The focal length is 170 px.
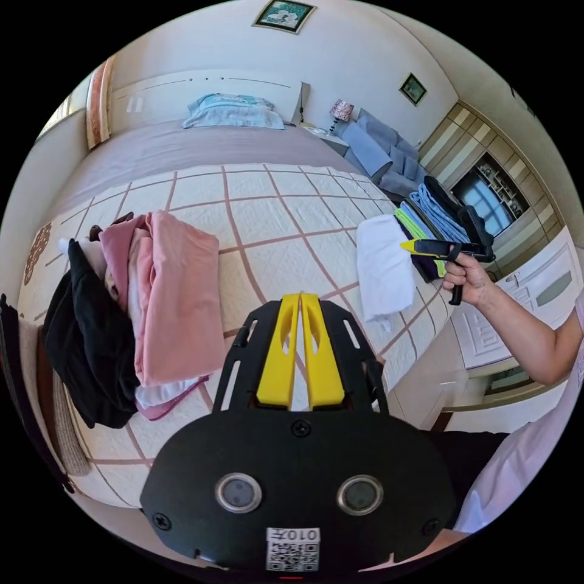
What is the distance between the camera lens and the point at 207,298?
24.2 centimetres

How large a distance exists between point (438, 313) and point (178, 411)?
2.771ft

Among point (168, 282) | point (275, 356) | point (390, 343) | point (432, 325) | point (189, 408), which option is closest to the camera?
point (275, 356)

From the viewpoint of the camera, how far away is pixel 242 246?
0.37 meters

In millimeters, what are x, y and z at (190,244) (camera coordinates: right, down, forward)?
(-176, -89, 250)

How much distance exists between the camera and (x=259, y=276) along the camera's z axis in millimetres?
355

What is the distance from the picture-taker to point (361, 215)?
2.018 ft

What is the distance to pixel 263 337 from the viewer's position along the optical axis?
3.43 inches

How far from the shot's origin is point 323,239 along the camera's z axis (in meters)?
0.47

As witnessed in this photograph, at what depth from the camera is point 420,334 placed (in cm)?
45.0

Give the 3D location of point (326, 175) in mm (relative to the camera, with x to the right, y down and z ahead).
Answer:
(156, -585, 688)

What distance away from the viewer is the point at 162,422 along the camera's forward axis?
181 mm

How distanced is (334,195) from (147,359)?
0.76 meters

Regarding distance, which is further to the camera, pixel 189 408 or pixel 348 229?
pixel 348 229

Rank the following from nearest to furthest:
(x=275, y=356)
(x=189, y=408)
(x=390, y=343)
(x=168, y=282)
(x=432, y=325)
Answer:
(x=275, y=356) < (x=168, y=282) < (x=189, y=408) < (x=390, y=343) < (x=432, y=325)

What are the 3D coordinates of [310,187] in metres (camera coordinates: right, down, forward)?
(0.065, -0.430, 0.587)

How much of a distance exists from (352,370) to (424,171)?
387.3 centimetres

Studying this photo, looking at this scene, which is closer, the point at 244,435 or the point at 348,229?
the point at 244,435

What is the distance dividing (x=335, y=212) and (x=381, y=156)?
4.796 ft

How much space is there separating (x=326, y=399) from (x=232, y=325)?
26.7 cm

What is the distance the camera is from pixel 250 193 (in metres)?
0.47

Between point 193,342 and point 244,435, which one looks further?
point 193,342

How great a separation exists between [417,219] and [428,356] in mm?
1335
